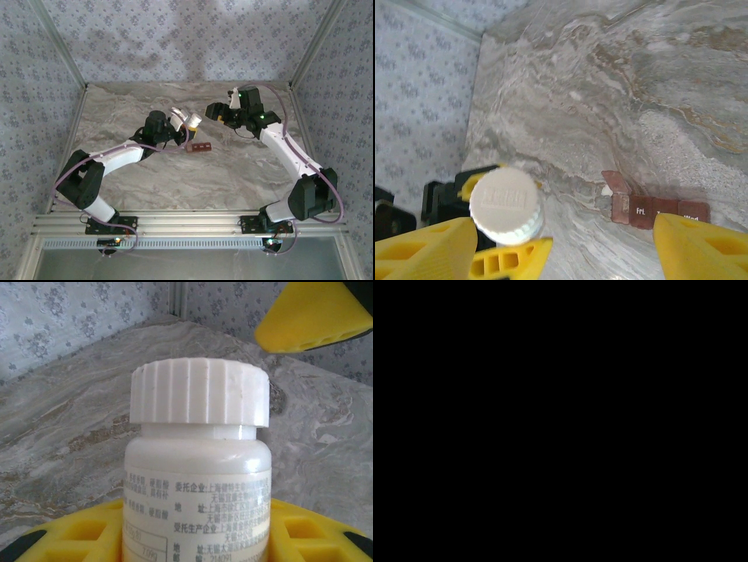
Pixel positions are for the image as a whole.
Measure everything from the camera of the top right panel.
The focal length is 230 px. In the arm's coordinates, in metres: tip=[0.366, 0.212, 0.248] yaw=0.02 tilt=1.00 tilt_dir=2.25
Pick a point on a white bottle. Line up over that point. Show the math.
White bottle: at (504, 204)
Spot straight below the gripper: (699, 211)
Error right in the picture ≈ -0.050 m
Error up in the picture ≈ 0.009 m
Picture right, in the arm's axes = (cos(yaw), sin(yaw)) = (cos(0.02), sin(0.02)) = (1.000, 0.020)
Picture up, in the arm's axes = (-sin(yaw), cos(yaw)) = (-0.020, 1.000)
Move = error right · picture right + error up · picture up = -0.050 · (1.000, 0.020) + 0.009 · (-0.020, 1.000) = (-0.050, 0.008) m
Goal = tip + move = (0.366, 0.212) + (-0.050, 0.008) = (0.316, 0.220) m
Distance to move = √((-0.050)² + 0.008²) = 0.051 m
Lined up before moving (within 0.02 m)? 0.051 ≥ 0.02, so no
